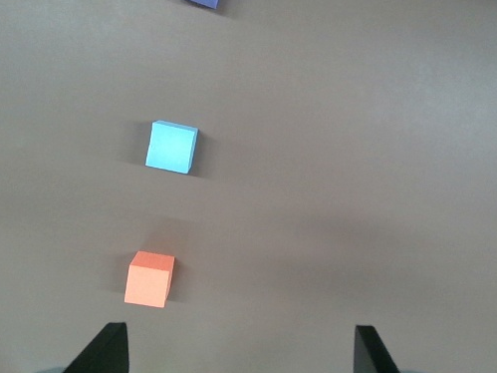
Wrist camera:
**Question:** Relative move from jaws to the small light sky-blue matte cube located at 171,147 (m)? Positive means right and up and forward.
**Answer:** (-0.124, 0.080, 0.389)

